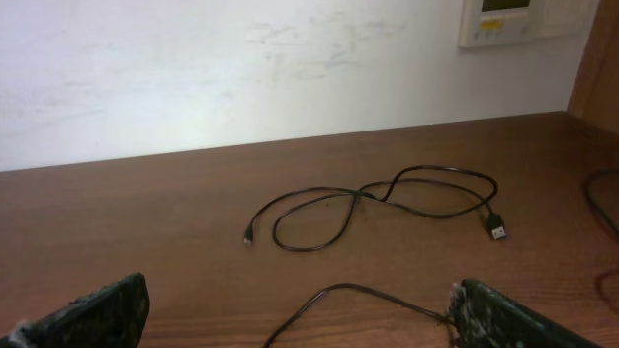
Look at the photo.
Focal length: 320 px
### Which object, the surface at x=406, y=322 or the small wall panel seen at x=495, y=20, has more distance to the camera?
small wall panel seen at x=495, y=20

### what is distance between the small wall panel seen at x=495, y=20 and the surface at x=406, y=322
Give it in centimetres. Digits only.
54.0

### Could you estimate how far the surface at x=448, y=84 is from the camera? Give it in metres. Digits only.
0.611

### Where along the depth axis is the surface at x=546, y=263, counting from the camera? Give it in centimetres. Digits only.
31.6

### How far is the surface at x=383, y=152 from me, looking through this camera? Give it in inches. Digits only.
21.8

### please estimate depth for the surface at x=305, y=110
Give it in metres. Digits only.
0.610

